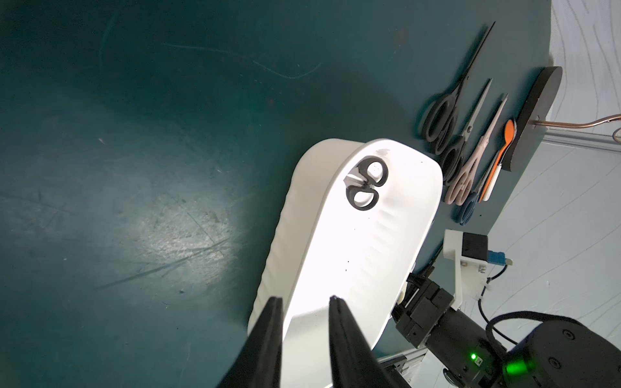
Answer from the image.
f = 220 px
- the black-handled scissors at column 451, row 158 L/R of the gripper: right
- the black scissors at column 438, row 125 sideways distance from gripper: right 171 mm
- fingertip plane to the black-handled scissors at column 451, row 158: 264 mm
- required vertical fingertip shift to the black scissors at column 438, row 125, wrist frame: up 28 mm
- the black scissors at column 438, row 125 distance to camera: 284 mm
